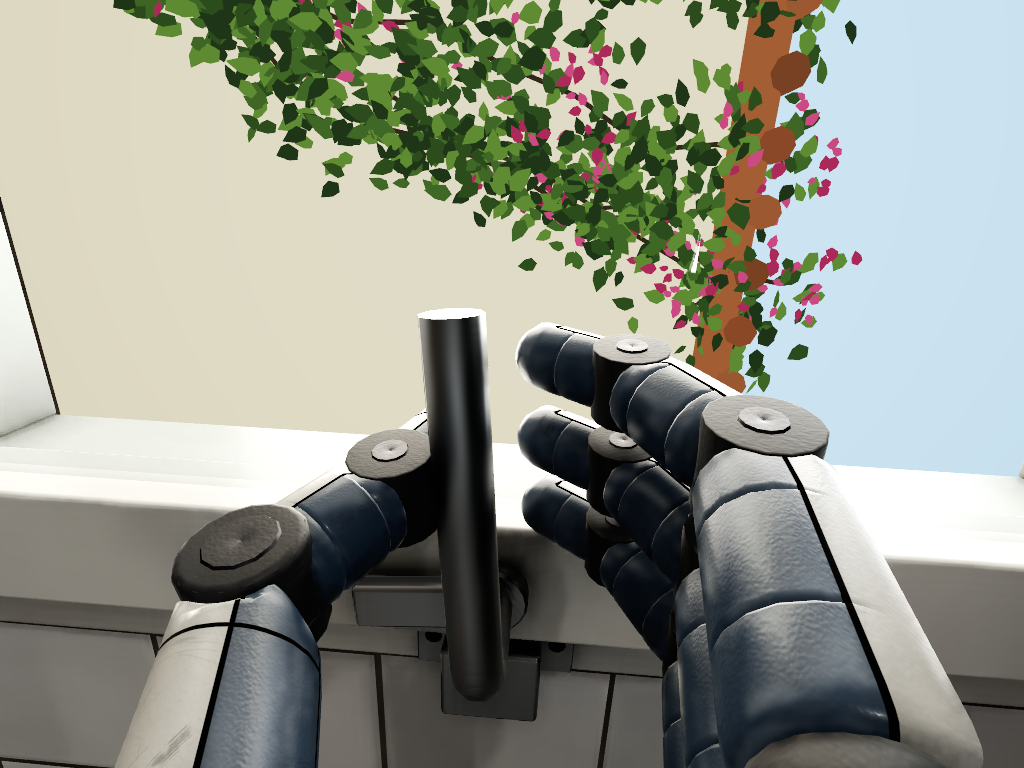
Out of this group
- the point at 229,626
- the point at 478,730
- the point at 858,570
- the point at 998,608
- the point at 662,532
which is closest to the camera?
the point at 858,570

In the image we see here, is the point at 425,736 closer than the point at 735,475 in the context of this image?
No

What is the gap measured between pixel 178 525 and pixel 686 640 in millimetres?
170

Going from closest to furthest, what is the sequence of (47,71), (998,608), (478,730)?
(998,608)
(478,730)
(47,71)

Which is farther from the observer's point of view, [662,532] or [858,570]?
[662,532]

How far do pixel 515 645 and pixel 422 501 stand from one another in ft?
0.335

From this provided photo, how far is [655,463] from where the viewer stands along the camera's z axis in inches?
4.19

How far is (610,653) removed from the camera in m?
0.208

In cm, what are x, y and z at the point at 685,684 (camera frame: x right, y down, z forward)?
(2.4, 4.2, 7.1)

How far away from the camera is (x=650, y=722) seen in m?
0.219

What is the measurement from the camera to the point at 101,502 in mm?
172

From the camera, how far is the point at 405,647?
213mm

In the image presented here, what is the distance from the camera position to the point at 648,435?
0.294 feet

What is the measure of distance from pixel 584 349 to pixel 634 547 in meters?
0.048

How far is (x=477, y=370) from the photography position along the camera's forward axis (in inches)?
4.02

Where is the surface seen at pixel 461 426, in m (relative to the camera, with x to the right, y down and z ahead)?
(-0.010, 0.009, 0.103)

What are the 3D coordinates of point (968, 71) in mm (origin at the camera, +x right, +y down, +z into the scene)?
(1319, -903, 1466)

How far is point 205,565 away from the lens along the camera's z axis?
83 millimetres

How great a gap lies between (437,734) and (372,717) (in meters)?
0.030

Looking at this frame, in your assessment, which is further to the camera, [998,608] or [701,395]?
[998,608]

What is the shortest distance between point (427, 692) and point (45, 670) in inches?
6.95

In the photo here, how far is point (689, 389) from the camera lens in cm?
8.7
